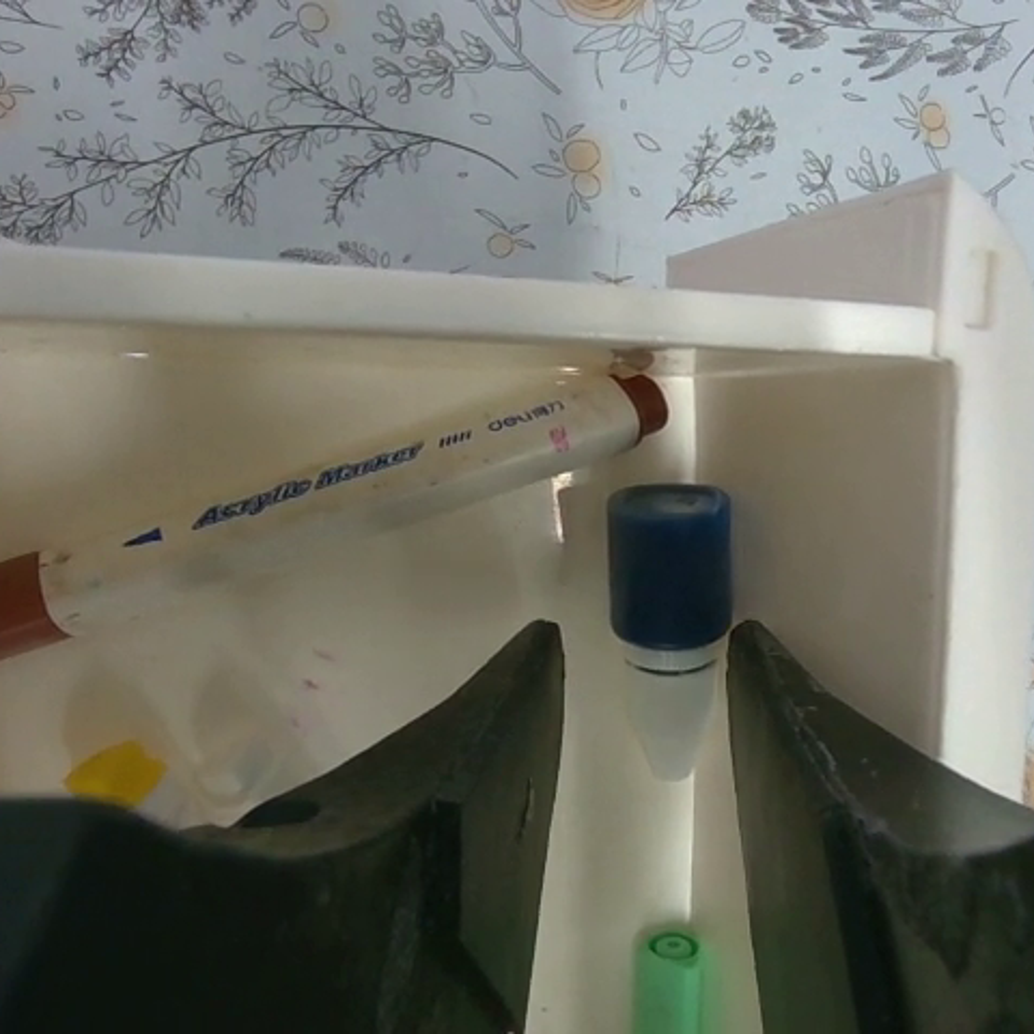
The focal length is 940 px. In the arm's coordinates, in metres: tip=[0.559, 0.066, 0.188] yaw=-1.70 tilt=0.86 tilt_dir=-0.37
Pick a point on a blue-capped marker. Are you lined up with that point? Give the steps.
Blue-capped marker: at (668, 565)
Spot straight below the gripper: (643, 642)
Gap right in the image ≈ -0.001 m
Gap up in the image ≈ 0.014 m
Image right, in the arm's axes = (cos(yaw), sin(yaw)) = (cos(-1.70), sin(-1.70)) = (-0.129, -0.992)
Image up, in the arm's axes = (-sin(yaw), cos(yaw)) = (0.992, -0.129)
Move = gap right × image right + gap up × image up = -0.001 × (-0.129, -0.992) + 0.014 × (0.992, -0.129) = (0.014, -0.001) m
Goal = tip + move = (0.559, 0.066) + (0.014, -0.001) = (0.573, 0.065) m
Distance to move = √(0.014² + (-0.001)²) = 0.014 m
Lined up (within 0.02 m)? 0.014 < 0.02, so yes
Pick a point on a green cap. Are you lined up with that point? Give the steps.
Green cap: at (666, 953)
Spot straight below the gripper: (643, 642)
Gap right in the image ≈ 0.008 m
Gap up in the image ≈ -0.061 m
Image right, in the arm's axes = (cos(yaw), sin(yaw)) = (cos(-1.70), sin(-1.70)) = (-0.129, -0.992)
Image up, in the arm's axes = (-sin(yaw), cos(yaw)) = (0.992, -0.129)
Move = gap right × image right + gap up × image up = 0.008 × (-0.129, -0.992) + (-0.061) × (0.992, -0.129) = (-0.062, 0.000) m
Goal = tip + move = (0.559, 0.066) + (-0.062, 0.000) = (0.497, 0.066) m
Distance to move = √((-0.062)² + 0.000²) = 0.062 m
Lined up (within 0.02 m)? 0.062 ≥ 0.02, so no
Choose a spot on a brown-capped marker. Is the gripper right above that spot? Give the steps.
Brown-capped marker: at (201, 539)
Spot straight below the gripper: (643, 642)
Gap right in the image ≈ -0.064 m
Gap up in the image ≈ 0.018 m
Image right, in the arm's axes = (cos(yaw), sin(yaw)) = (cos(-1.70), sin(-1.70)) = (-0.129, -0.992)
Image up, in the arm's axes = (-sin(yaw), cos(yaw)) = (0.992, -0.129)
Move = gap right × image right + gap up × image up = -0.064 × (-0.129, -0.992) + 0.018 × (0.992, -0.129) = (0.026, 0.061) m
Goal = tip + move = (0.559, 0.066) + (0.026, 0.061) = (0.585, 0.127) m
Distance to move = √(0.026² + 0.061²) = 0.066 m
Lined up (within 0.02 m)? 0.066 ≥ 0.02, so no
